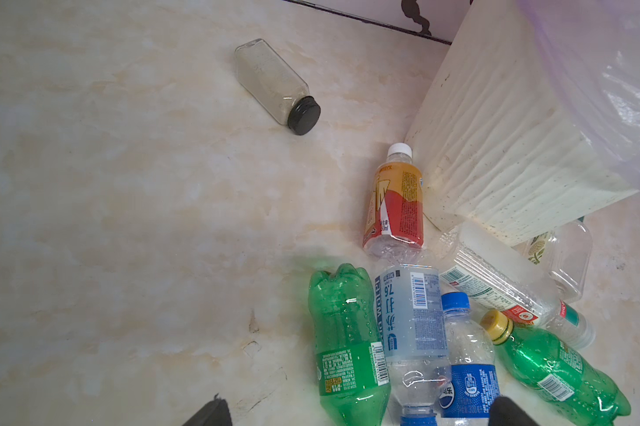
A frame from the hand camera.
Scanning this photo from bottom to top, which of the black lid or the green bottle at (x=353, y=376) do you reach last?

The black lid

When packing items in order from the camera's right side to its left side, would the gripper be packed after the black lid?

No

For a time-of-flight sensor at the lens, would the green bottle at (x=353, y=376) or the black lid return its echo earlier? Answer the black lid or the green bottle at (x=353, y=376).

The green bottle

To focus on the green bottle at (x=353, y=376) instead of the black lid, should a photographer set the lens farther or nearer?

Nearer

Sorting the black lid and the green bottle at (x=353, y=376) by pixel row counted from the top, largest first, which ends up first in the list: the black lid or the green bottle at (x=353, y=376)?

The green bottle

